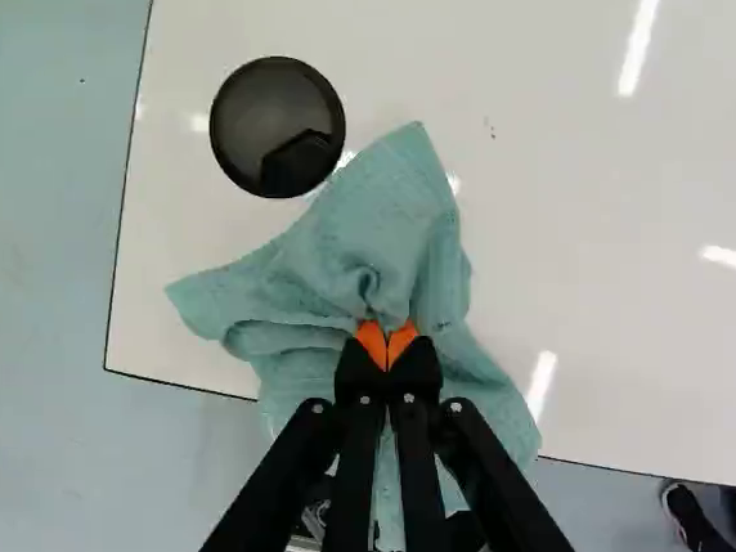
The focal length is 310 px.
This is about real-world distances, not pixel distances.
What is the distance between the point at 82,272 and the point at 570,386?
4.287 ft

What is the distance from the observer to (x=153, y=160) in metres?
0.214

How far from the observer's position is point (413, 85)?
198mm

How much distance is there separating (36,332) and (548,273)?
146.9cm

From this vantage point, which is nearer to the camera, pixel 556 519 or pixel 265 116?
pixel 265 116

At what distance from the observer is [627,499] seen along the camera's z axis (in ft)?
3.319

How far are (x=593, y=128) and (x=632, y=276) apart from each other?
103 mm

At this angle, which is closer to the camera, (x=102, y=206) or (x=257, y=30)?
(x=257, y=30)

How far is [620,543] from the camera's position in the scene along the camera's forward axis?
3.389ft

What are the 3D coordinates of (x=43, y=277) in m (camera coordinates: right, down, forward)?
(-1.035, 0.004, 1.014)

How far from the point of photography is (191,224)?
21.7 centimetres

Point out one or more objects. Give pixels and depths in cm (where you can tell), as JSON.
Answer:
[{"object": "round black cable grommet", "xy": [278, 126]}, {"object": "table", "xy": [578, 212], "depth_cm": 19.9}, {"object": "green towel", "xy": [385, 232]}]

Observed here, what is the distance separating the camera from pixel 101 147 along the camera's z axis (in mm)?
963

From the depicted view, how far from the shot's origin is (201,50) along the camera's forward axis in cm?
20.5

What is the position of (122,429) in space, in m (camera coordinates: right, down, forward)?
(-0.815, 0.510, 1.056)

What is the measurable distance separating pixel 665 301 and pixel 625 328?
0.033 meters

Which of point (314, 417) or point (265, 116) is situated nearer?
point (314, 417)

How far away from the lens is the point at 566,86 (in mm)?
190
